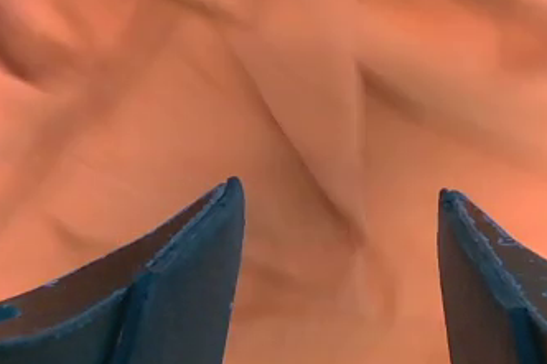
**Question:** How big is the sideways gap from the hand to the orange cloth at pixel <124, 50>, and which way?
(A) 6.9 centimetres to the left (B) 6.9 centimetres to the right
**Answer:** (A) 6.9 centimetres to the left

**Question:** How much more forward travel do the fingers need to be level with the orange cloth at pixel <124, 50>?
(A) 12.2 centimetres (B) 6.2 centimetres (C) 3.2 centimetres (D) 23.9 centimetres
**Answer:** (B) 6.2 centimetres

